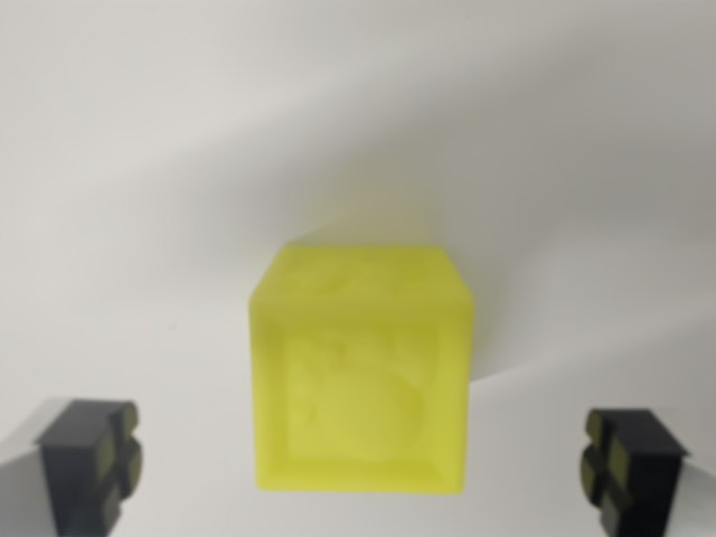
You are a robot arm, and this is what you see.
From the viewpoint of this shot, is point [168, 102] under 4 inches away?
no

what depth is point [394, 65] at
[inches] Answer in a sentence.
I'd estimate 6.6 inches.

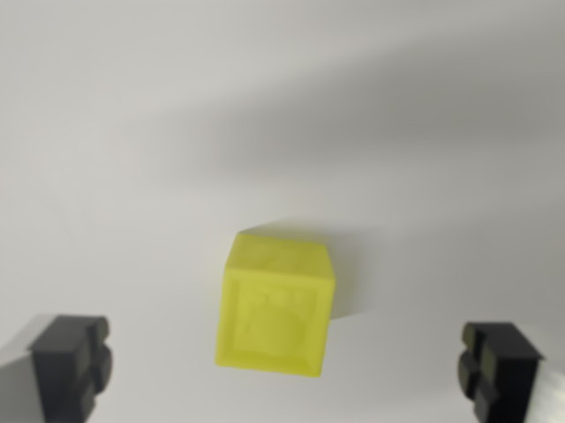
From the viewpoint of this shot, is point [443, 102] under 4.6 inches away?
no

what depth is point [164, 209] at
[inches] Answer in a sentence.
I'd estimate 10.1 inches.

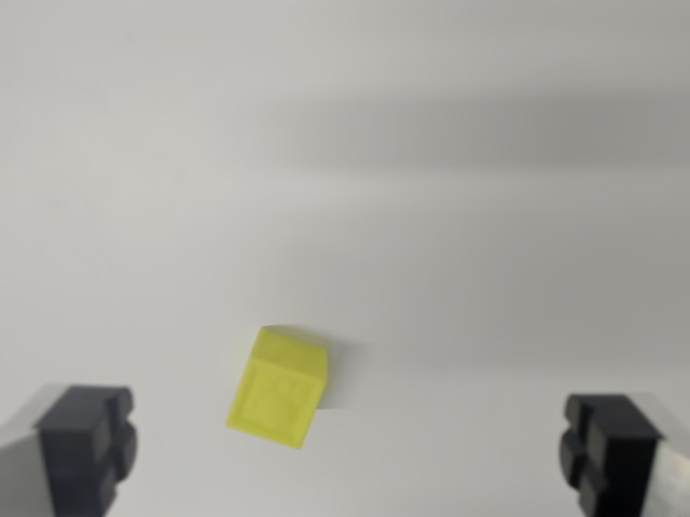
From the viewpoint of this shot, is point [332, 374] under 9.8 inches away?
no

what depth is point [509, 257] at
[inches] Answer in a sentence.
I'd estimate 15.7 inches.

